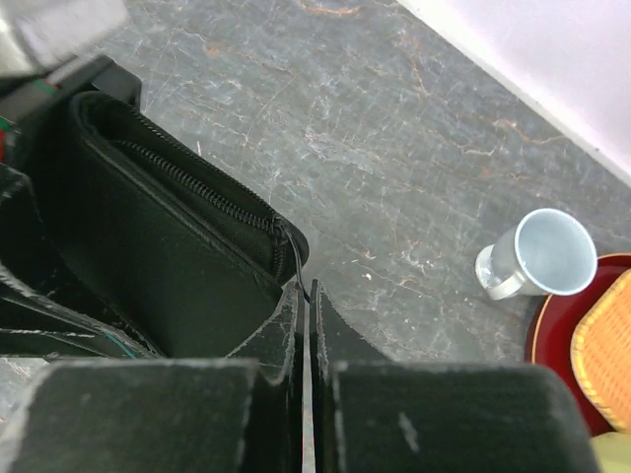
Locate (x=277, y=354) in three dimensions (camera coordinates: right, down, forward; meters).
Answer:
(-0.008, 0.025, 0.082)

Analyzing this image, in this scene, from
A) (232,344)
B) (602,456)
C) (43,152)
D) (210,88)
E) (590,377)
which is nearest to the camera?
(43,152)

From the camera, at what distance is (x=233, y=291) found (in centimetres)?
15.8

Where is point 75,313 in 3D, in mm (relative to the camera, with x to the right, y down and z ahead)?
(-95, 30, 152)

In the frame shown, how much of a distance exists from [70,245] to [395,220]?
0.37 meters

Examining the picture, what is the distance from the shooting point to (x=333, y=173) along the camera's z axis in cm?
47.1

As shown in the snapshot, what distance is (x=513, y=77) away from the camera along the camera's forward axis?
0.55 meters

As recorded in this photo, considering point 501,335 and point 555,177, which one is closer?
point 501,335

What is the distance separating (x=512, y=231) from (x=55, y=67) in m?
0.39

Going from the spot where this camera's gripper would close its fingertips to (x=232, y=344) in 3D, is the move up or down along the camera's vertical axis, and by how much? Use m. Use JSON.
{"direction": "down", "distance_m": 0.027}

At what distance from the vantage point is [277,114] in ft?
1.59

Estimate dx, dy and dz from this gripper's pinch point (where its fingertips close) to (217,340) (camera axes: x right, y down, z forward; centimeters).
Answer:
(-4.1, 2.5, 2.3)

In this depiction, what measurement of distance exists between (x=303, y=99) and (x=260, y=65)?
73mm

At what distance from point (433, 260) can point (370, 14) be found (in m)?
0.37

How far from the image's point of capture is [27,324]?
0.514ft

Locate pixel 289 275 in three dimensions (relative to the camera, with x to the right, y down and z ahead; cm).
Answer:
(-1.0, 1.5, 15.5)

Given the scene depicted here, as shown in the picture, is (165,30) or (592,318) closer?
(592,318)

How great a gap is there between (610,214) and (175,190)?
0.57 meters

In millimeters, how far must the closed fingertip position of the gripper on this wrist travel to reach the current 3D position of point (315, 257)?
288

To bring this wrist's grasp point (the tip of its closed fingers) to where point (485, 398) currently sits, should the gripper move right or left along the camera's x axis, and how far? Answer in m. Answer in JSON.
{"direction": "right", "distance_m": 0.016}

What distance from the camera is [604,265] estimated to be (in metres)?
0.47

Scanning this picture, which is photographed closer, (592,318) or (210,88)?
(592,318)

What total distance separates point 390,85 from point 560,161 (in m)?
0.25

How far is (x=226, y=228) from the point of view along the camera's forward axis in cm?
15.4

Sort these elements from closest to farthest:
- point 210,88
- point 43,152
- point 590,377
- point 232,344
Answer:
1. point 43,152
2. point 232,344
3. point 590,377
4. point 210,88

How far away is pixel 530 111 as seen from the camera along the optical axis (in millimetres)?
539

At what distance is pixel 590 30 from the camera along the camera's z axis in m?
0.46
